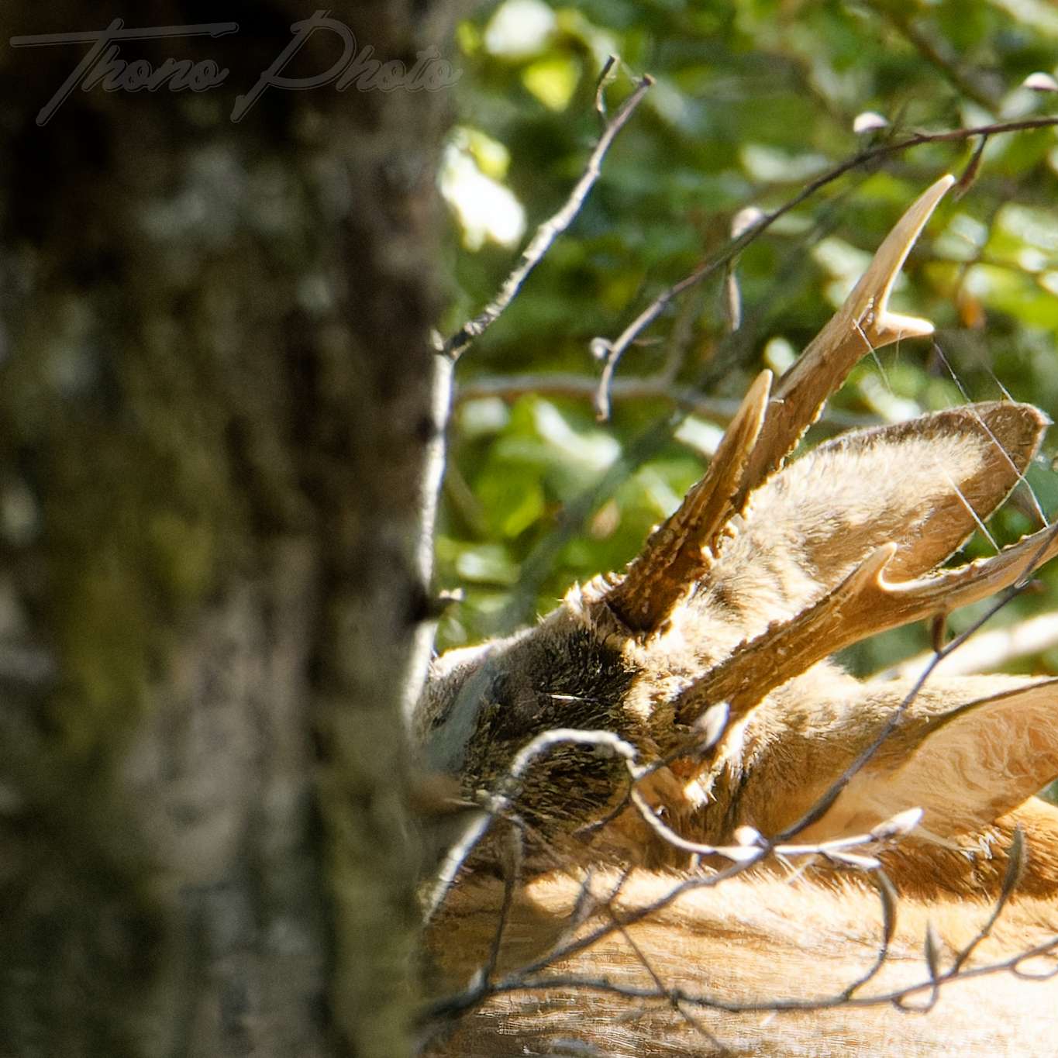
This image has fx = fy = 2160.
1. Quick one: depth of the thin twig near (x=549, y=224)?
A. 20 in B. 12 in C. 31 in
C. 31 in
2. dist the thin twig near (x=549, y=224) to the surface at (x=187, y=298)?
A. 24 in B. 14 in
B. 14 in
3. What's the depth to the surface at (x=208, y=192)?
A. 30 in B. 17 in C. 10 in D. 52 in
B. 17 in
4. Depth reading at the surface at (x=356, y=473)?
A. 18 in B. 50 in C. 82 in D. 30 in
A. 18 in
5. What distance is the surface at (x=282, y=106) from the camera at?
A. 18 in B. 28 in C. 43 in D. 11 in
A. 18 in
